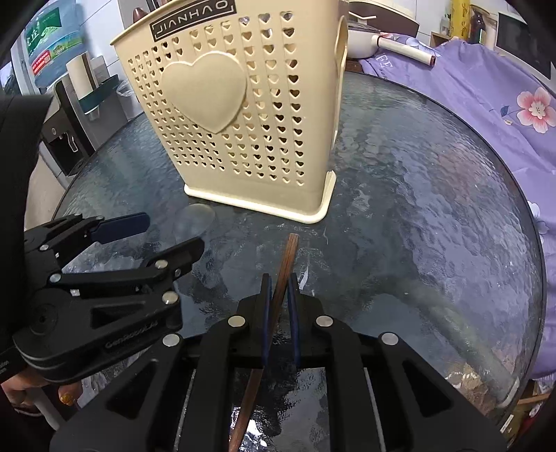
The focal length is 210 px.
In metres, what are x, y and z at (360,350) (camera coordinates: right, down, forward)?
(0.030, 0.046, 0.064)

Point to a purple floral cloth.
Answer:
(487,104)

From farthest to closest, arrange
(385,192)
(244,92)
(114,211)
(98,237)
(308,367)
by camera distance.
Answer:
(114,211) → (385,192) → (98,237) → (244,92) → (308,367)

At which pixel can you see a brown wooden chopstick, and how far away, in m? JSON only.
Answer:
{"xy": [287, 257], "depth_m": 0.132}

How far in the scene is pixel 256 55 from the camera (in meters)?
0.069

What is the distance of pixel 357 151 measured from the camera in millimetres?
206

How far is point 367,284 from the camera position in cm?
12.7

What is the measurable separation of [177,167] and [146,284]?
112 mm

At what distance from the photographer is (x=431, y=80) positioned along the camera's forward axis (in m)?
0.368

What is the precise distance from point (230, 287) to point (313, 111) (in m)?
0.115

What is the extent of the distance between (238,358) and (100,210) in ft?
0.848

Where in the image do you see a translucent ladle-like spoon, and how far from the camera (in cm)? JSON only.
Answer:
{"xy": [195, 219], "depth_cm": 17.1}

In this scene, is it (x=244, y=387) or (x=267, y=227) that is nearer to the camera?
(x=244, y=387)

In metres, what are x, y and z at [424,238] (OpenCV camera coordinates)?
(0.115, 0.011, 0.140)

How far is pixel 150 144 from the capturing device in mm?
273

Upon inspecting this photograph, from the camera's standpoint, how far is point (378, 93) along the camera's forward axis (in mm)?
314

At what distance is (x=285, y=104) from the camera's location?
0.286 ft

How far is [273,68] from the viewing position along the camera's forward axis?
72mm

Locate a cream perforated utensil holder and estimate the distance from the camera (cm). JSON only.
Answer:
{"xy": [240, 118], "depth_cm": 10.2}

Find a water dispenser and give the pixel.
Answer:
(70, 115)

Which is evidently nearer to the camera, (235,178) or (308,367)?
(308,367)

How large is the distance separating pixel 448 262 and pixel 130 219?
25.6cm
